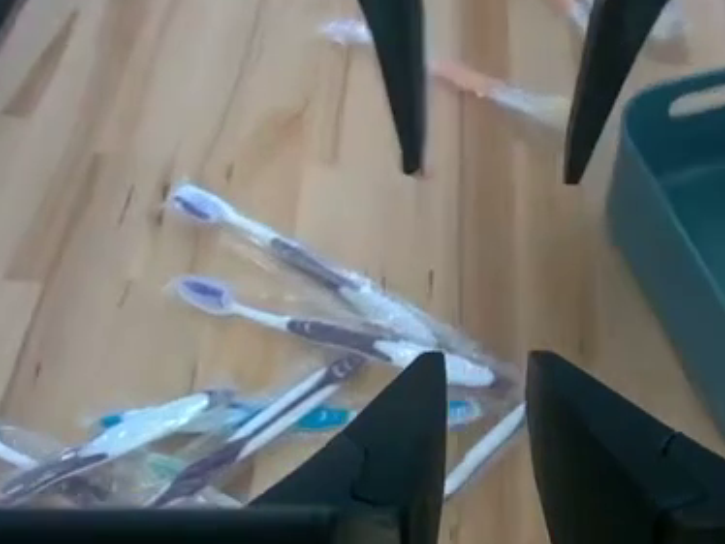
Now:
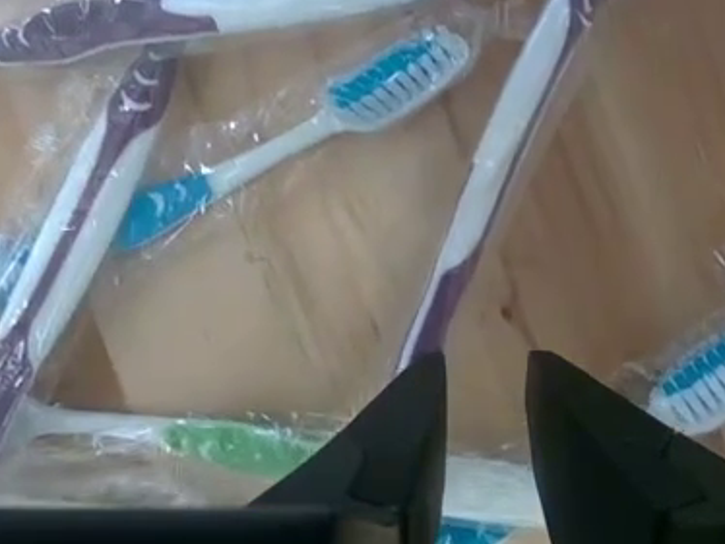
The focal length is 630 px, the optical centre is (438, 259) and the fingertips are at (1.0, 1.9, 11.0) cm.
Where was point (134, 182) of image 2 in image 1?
[321, 402]
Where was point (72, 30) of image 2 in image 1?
[327, 333]
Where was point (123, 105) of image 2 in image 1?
[333, 371]
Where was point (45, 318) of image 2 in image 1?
[255, 442]
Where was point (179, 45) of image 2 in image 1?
[370, 360]
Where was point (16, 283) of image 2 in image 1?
[250, 421]
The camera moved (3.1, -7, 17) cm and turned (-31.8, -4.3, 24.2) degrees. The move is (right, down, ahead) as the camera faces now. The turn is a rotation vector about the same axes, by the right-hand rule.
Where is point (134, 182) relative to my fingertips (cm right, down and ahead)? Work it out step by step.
Same point in image 1: (321, 402)
Lens distortion: small
Corrected for the turn = (321, 402) rotated by (31.8, 4.3, -24.2) degrees = (362, 80)
Shift in x = 362 - 134 = 228 px
Pixels from centre = 362 - 438 = -76 px
Depth = (focal length * move right - pixels from centre * move ahead) / shift = (630 * 3.1 - (-76) * 17) / 228 = (1953 - (-1292)) / 228 = 3245 / 228 = 14.2 cm
Right of the camera = (x - centre x) * depth / focal length = (134 - 438) * 14.2 / 630 = -6.9 cm
Down from the camera = (y - centre y) * depth / focal length = (182 - 259) * 14.2 / 630 = -1.7 cm
From the fingertips = (right, down, depth) - fingertips = (-6.9, -1.7, 14.2) - (1.0, 1.9, 11.0) = (-7.9, -3.6, 3.2) cm
Would closing now pinch that exact spot? no
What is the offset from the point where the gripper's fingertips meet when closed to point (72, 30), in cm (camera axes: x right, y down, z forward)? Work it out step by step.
Same point in image 1: (327, 333)
Lens distortion: small
Corrected for the turn = (327, 333) rotated by (31.8, 4.3, -24.2) degrees = (333, 10)
Shift in x = 333 - 72 = 261 px
Pixels from centre = 333 - 438 = -105 px
Depth = (focal length * move right - pixels from centre * move ahead) / shift = (630 * 3.1 - (-105) * 17) / 261 = (1953 - (-1785)) / 261 = 3738 / 261 = 14.3 cm
Right of the camera = (x - centre x) * depth / focal length = (72 - 438) * 14.3 / 630 = -8.3 cm
Down from the camera = (y - centre y) * depth / focal length = (30 - 259) * 14.3 / 630 = -5.2 cm
From the fingertips = (right, down, depth) - fingertips = (-8.3, -5.2, 14.3) - (1.0, 1.9, 11.0) = (-9.3, -7.1, 3.3) cm
Would closing now pinch that exact spot? no
